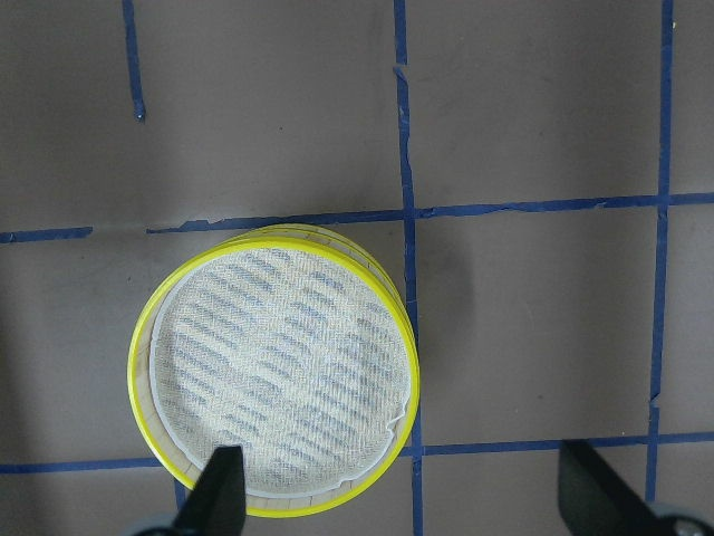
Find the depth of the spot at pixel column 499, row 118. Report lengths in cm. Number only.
47.0
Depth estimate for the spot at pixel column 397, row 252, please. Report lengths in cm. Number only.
49.1
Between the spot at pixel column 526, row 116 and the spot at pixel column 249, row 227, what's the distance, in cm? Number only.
27.4
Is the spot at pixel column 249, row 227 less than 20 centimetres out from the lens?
No.
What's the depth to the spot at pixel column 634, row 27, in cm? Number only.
45.5
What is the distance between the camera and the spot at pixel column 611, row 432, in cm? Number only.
51.7
